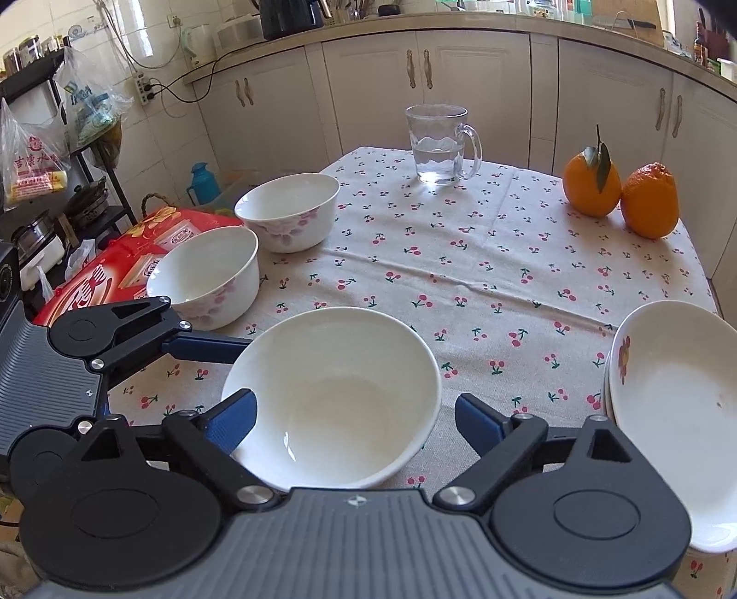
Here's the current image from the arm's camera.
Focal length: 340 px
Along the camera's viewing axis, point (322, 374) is 7.2in out.
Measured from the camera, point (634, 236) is 11.9in away.
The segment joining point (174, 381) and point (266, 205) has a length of 8.5in.
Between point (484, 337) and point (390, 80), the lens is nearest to point (484, 337).
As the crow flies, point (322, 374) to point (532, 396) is 5.4in.
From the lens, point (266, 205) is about 14.3in away.
